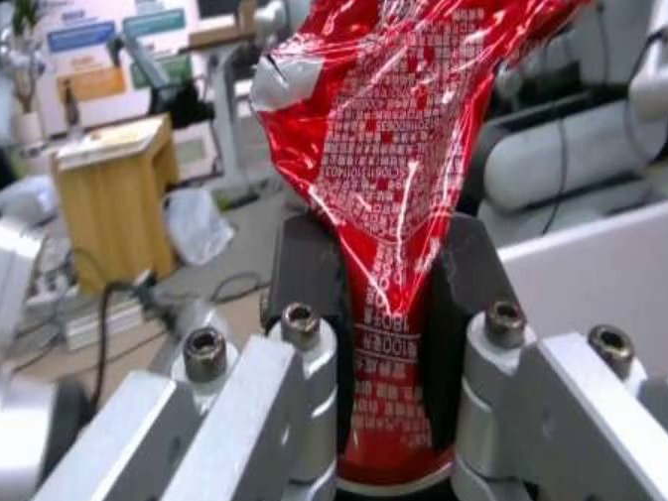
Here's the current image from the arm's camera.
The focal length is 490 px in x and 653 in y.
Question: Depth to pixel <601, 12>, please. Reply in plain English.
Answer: About 119 cm.

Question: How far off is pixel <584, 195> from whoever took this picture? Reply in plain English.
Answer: Its depth is about 123 cm.

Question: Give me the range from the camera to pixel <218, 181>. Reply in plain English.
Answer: 278 cm, roughly.

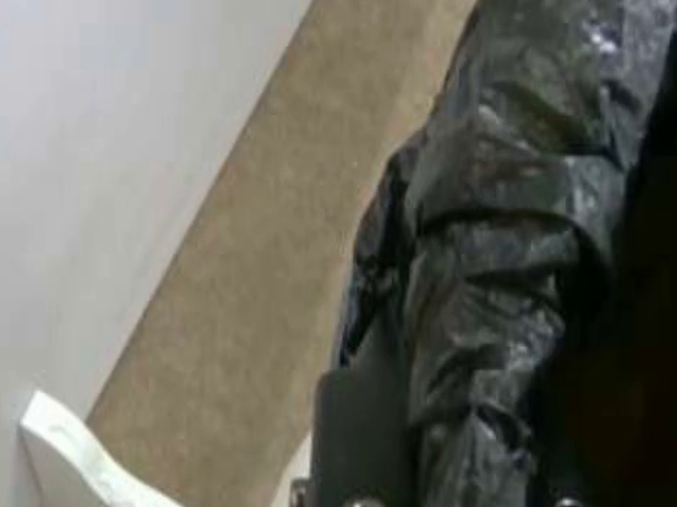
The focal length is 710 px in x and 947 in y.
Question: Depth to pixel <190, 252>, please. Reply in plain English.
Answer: About 70 cm.

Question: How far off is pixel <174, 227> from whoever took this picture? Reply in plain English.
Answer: Its depth is about 65 cm.

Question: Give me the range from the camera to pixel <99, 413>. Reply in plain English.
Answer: 59 cm, roughly.

